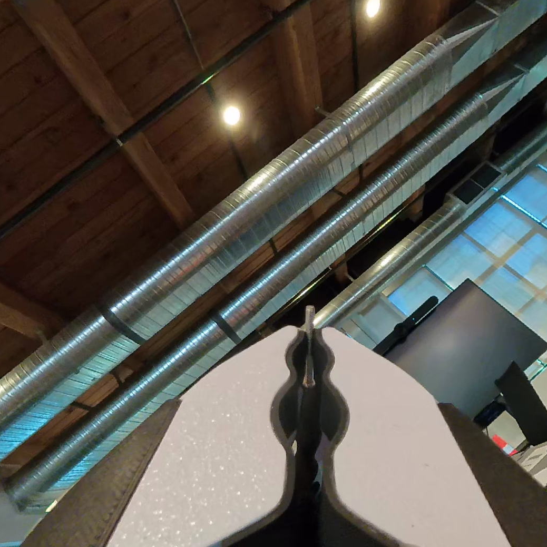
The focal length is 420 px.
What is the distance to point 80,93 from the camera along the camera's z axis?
237.8cm

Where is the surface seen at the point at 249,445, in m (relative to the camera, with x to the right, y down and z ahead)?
(-0.004, 0.035, 0.079)

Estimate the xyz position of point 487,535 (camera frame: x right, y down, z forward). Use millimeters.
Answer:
(34, 42, 57)

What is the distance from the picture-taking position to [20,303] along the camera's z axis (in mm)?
2876

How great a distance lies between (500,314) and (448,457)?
4161 millimetres

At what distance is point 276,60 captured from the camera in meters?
3.242

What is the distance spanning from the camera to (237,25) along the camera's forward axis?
2.975 m

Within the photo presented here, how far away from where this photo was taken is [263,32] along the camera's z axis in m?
2.508

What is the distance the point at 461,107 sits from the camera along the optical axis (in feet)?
13.058

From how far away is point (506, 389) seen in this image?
84.49 inches

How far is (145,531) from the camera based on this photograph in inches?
2.44

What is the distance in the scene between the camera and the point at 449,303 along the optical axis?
151.92 inches

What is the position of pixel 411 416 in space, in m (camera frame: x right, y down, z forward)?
(0.030, 0.032, 0.085)
